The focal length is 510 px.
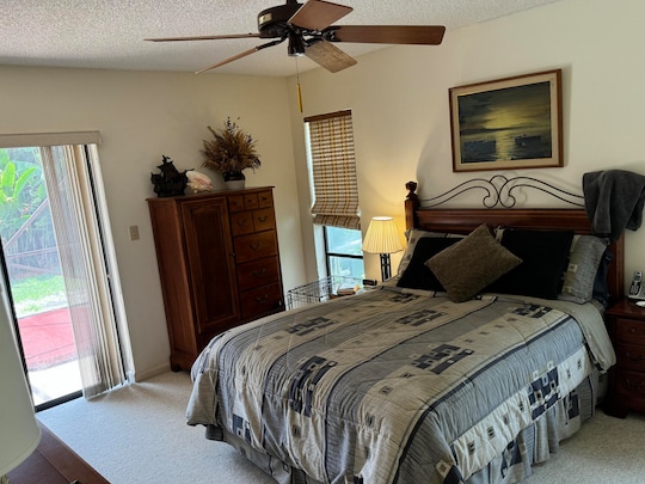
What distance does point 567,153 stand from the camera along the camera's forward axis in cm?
345

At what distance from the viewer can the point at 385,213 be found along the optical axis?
15.2 ft

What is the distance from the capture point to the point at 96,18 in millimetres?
2805

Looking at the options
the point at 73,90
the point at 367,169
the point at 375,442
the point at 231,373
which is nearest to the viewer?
the point at 375,442

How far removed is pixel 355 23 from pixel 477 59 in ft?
3.32

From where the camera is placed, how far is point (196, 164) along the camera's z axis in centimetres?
472

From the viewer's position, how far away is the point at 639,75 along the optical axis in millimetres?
3094

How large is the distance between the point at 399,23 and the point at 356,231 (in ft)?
6.99

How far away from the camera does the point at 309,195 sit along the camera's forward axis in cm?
536

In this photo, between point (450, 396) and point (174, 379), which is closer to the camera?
point (450, 396)

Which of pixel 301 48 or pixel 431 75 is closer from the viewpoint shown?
pixel 301 48

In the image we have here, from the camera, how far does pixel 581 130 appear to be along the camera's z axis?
11.1 ft

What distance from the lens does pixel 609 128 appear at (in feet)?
10.7

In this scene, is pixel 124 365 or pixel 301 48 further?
pixel 124 365

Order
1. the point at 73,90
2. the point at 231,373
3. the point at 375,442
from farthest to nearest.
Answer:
1. the point at 73,90
2. the point at 231,373
3. the point at 375,442

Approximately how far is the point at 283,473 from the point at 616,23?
10.7 ft

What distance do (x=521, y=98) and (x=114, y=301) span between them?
3.55 meters

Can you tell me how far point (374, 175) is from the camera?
464 cm

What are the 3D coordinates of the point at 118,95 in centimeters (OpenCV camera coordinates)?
(-166, -119, 421)

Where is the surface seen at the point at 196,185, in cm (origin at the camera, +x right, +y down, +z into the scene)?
(-109, -48, 443)

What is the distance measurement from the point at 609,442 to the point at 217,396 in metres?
2.20

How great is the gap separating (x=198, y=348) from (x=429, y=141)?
101 inches

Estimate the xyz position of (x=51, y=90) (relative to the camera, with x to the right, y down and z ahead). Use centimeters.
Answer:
(-202, -113, 387)
